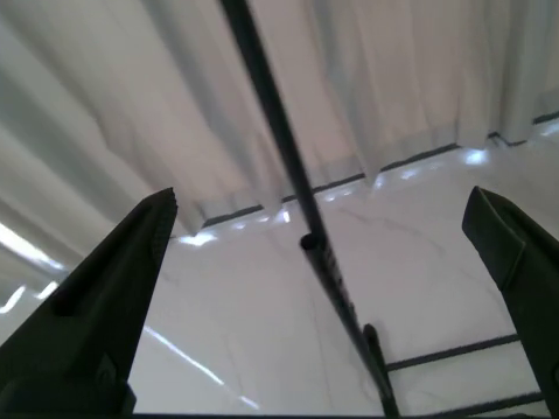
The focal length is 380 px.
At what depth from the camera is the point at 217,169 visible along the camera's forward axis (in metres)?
1.382

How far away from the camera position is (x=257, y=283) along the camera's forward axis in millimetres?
1318

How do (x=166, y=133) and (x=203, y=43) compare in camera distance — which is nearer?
(x=203, y=43)

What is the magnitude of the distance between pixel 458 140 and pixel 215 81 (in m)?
0.893

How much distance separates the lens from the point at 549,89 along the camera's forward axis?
1264 mm

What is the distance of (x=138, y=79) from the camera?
108.9cm

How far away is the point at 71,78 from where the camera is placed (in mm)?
1052

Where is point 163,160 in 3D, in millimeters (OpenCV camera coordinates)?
(-399, -170, 1326)

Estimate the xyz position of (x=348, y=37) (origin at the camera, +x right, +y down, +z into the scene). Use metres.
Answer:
(0.202, -0.501, 1.097)

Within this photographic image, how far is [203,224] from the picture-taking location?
1552 mm

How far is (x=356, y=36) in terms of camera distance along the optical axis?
109.9cm

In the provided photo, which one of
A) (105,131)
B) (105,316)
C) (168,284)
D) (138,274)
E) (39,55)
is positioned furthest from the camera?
(168,284)

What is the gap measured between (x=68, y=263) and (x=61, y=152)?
0.535 meters

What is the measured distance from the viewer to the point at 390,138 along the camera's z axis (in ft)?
4.550

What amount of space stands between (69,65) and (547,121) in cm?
156.4

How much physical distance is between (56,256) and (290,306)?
93.7cm

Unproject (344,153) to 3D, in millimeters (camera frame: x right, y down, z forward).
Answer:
(244, -208, 1402)

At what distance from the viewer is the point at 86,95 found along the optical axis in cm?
109.7

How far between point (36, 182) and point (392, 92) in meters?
1.197

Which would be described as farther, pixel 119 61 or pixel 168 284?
pixel 168 284

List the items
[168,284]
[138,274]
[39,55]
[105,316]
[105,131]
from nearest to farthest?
[105,316], [138,274], [39,55], [105,131], [168,284]

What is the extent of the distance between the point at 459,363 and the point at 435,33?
0.941 metres
